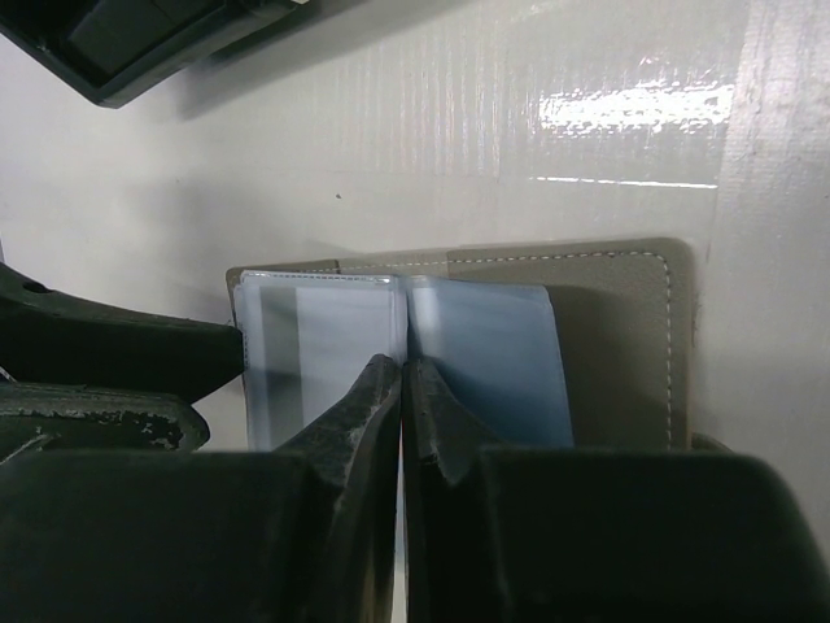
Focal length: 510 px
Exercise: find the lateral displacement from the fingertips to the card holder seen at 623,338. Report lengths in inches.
right by 2.0 inches
